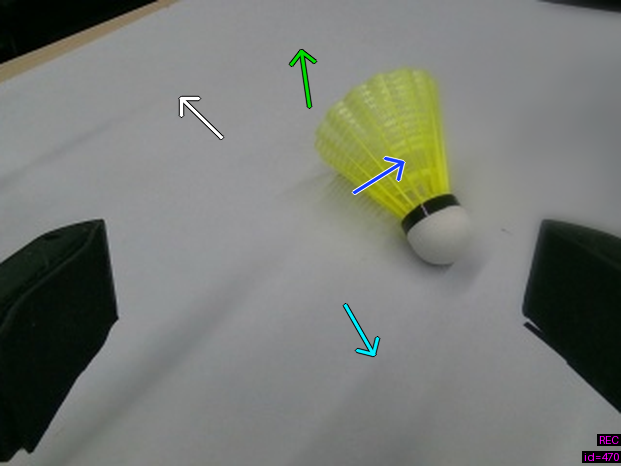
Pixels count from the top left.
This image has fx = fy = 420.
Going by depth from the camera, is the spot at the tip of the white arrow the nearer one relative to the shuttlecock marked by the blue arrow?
no
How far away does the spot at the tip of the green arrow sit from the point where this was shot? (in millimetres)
335 mm
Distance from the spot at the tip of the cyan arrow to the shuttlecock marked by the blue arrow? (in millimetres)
81 mm
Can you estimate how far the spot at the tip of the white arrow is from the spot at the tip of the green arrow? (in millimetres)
106 mm
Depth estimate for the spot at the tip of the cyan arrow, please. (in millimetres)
162 mm
